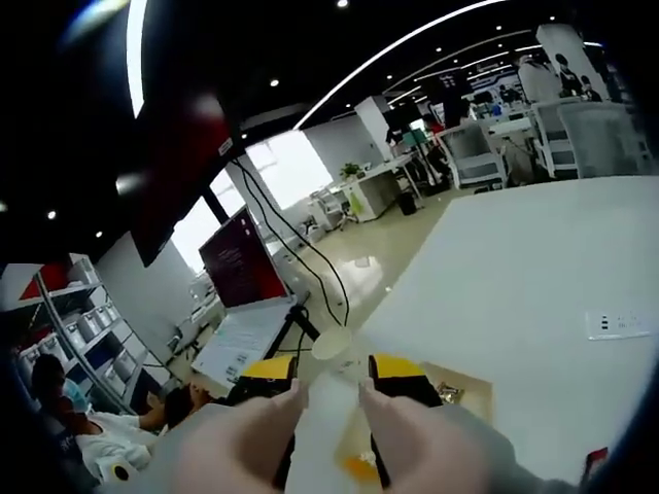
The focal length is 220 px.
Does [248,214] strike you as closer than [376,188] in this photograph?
Yes

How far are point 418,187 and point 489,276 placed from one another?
3.908 meters

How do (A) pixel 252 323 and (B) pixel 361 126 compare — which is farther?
(B) pixel 361 126

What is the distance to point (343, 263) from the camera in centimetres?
286.4

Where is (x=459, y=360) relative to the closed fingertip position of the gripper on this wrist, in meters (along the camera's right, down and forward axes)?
(0.181, 0.106, 0.133)

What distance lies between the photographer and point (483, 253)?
0.424 m

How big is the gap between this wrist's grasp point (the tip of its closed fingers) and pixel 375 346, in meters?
0.298

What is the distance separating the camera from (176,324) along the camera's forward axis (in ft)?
10.164

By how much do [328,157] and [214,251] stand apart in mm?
5305

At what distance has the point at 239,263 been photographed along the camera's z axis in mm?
525

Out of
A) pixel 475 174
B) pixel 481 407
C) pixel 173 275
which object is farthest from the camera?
pixel 173 275

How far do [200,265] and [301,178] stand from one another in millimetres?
2967

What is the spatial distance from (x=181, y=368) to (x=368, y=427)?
352.5cm

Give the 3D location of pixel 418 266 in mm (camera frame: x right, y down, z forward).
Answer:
(225, 31, 542)

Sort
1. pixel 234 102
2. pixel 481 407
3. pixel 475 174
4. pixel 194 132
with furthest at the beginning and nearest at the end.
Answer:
1. pixel 234 102
2. pixel 475 174
3. pixel 194 132
4. pixel 481 407

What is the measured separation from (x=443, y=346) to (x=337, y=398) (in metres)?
0.202

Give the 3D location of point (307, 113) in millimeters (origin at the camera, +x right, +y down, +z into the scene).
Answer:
(-580, -3169, 4134)

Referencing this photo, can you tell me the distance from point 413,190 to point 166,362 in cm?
568.0

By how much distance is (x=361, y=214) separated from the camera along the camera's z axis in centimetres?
387.0

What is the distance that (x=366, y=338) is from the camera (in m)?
0.424

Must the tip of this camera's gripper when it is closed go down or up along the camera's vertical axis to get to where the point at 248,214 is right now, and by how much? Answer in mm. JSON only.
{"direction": "up", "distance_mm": 143}

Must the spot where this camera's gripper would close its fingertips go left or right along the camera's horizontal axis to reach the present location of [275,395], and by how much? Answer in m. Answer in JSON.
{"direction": "left", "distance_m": 0.033}

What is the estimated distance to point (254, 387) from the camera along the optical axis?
0.216 feet

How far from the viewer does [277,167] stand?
179.16 inches

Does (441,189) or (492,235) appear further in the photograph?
(441,189)

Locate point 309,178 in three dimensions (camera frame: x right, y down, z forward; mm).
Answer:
(-573, -1833, 5009)

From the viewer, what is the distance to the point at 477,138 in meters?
1.276
